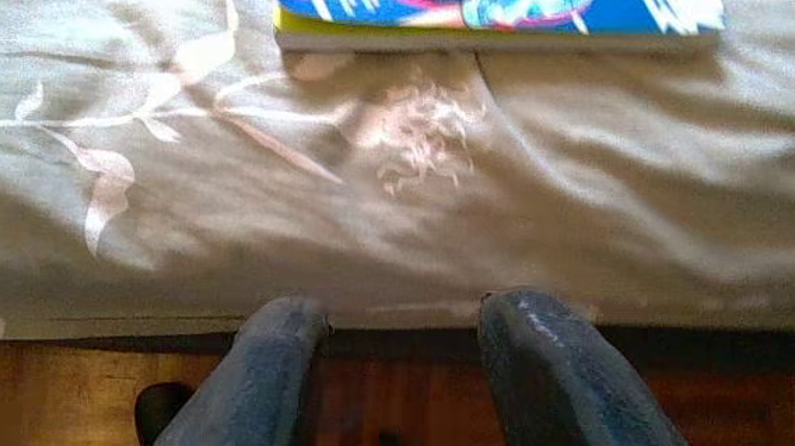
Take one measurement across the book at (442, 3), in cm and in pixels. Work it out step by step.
Physical span ≈ 21.8 cm
Opposite edges: (275, 3), (721, 3)
Span in the image = 721 - 275 = 446 px
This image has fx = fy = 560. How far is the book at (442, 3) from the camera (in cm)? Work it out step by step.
Distance = focal length × physical span / span in the image = 560 × 21.8 / 446 = 27.4 cm
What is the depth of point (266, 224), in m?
0.281
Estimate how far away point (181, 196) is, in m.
0.277
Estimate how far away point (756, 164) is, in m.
0.270
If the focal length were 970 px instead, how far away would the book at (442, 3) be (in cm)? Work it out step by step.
Distance = focal length × physical span / span in the image = 970 × 21.8 / 446 = 47.4 cm
